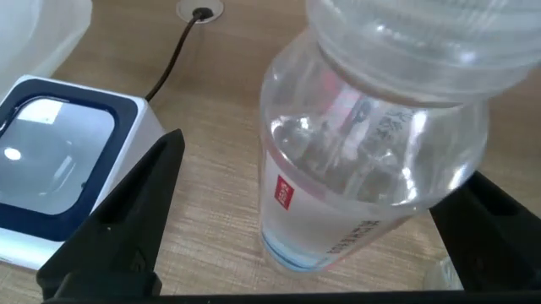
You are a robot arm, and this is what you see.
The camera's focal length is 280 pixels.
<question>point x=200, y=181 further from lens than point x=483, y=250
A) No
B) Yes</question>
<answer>B</answer>
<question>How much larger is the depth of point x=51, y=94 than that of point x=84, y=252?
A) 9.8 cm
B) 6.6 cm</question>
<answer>A</answer>
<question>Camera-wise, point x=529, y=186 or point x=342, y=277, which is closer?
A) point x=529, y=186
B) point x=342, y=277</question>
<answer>B</answer>
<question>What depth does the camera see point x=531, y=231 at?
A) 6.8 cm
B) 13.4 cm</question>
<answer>A</answer>
